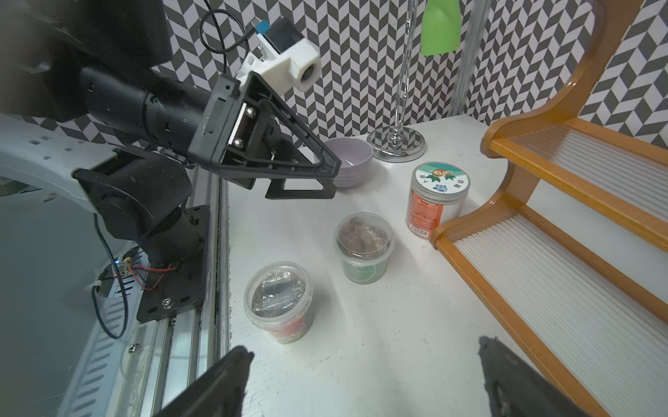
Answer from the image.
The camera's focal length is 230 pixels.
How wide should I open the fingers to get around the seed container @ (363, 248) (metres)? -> roughly 0.073 m
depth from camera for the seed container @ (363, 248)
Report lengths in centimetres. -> roughly 28.4 cm
